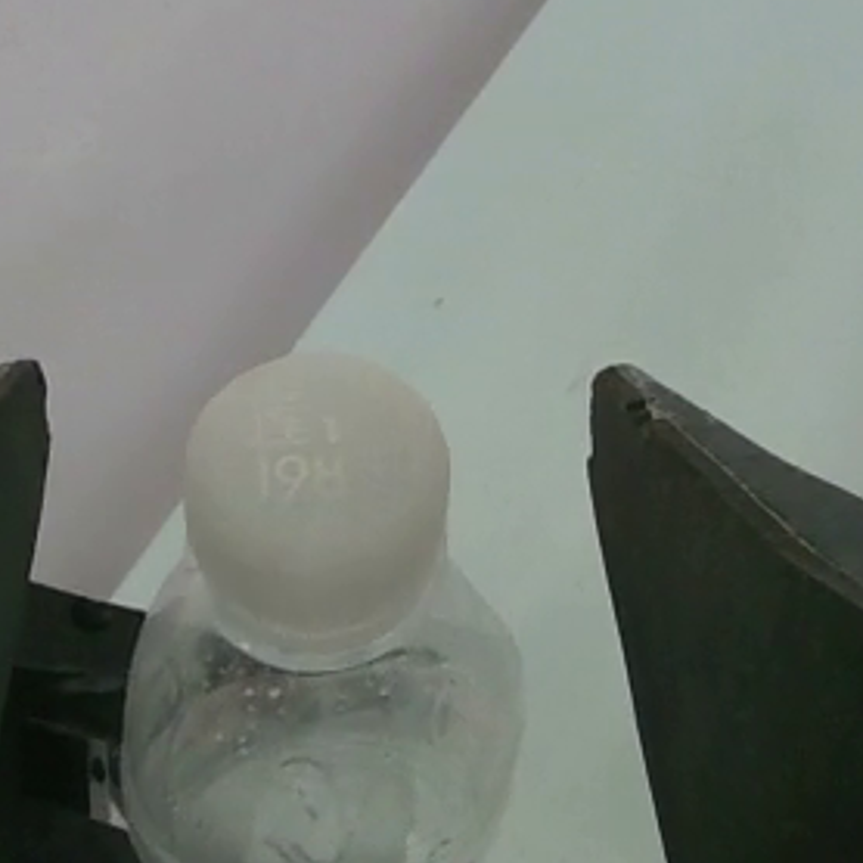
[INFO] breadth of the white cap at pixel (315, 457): 3 cm
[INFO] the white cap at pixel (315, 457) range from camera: 15 cm
